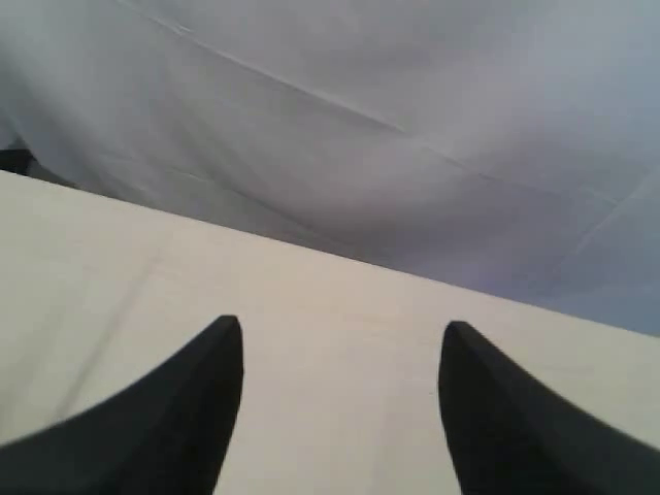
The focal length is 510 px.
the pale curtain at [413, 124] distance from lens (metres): 0.489
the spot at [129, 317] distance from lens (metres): 0.322
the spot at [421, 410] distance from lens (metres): 0.300
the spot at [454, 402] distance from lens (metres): 0.091
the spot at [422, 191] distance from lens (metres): 0.535
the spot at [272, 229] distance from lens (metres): 0.698
